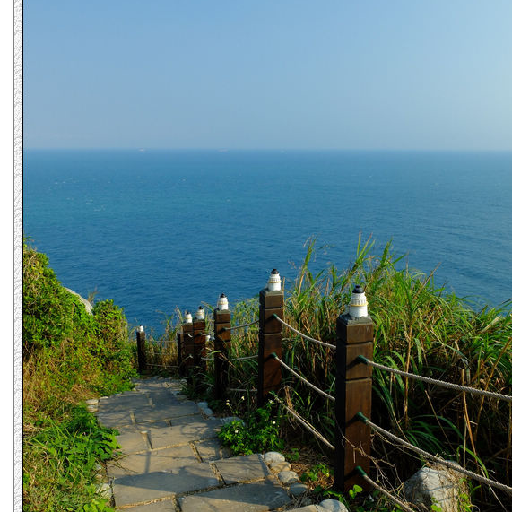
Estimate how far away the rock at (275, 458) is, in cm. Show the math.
Edge pixels: (263, 460), (283, 456)
Real size ≈ 14.6 cm
Apparent size = √((283 − 263)² + (460 − 456)²) = 20 px
Focal length ≈ 530 px
Depth = focal length × real size ÷ apparent size = 530 × 14.6 ÷ 20 = 386.9 cm
